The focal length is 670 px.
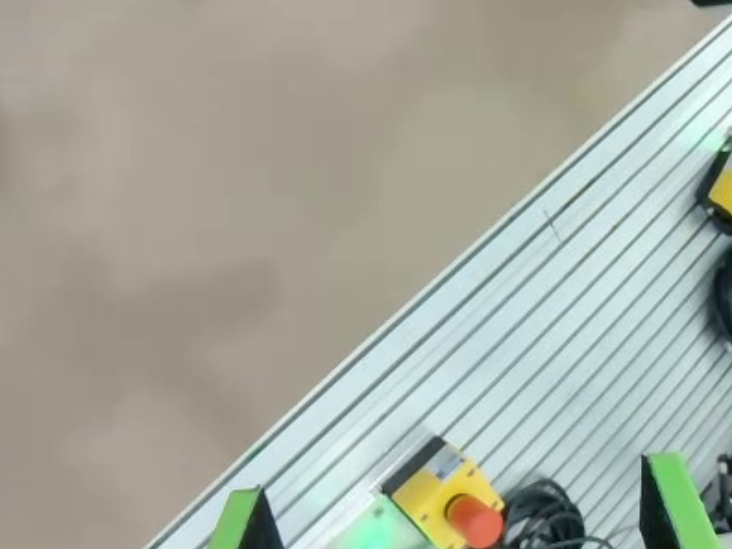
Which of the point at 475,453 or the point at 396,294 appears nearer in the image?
the point at 396,294

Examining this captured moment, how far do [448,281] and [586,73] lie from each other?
22.6cm

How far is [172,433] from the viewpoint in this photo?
1.187ft

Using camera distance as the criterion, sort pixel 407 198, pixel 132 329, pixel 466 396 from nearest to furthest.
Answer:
pixel 132 329 → pixel 407 198 → pixel 466 396

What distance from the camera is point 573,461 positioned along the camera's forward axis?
0.71 meters

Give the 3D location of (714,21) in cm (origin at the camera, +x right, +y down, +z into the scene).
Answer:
(29.2, -22.2, 49.2)

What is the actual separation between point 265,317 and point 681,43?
388 mm

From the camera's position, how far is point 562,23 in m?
0.43

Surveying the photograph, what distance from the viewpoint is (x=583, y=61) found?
0.44 m

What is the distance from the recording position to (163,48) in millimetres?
324

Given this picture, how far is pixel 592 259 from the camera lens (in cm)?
66.1

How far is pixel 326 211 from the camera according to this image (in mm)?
379

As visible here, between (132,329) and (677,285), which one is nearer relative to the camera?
(132,329)

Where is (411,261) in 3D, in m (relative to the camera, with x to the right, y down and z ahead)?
(0.027, -0.008, 0.409)

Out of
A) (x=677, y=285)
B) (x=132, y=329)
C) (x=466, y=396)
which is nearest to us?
(x=132, y=329)

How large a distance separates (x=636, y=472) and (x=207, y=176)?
2.178 ft

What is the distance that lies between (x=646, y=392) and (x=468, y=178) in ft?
1.53

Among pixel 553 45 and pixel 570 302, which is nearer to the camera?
pixel 553 45

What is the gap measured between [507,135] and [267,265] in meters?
0.18

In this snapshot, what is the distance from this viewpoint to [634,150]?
660mm

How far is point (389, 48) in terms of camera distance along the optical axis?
1.236 feet

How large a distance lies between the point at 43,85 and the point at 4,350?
0.13 m

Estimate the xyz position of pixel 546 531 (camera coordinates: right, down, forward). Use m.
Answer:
(0.191, 0.280, 0.672)
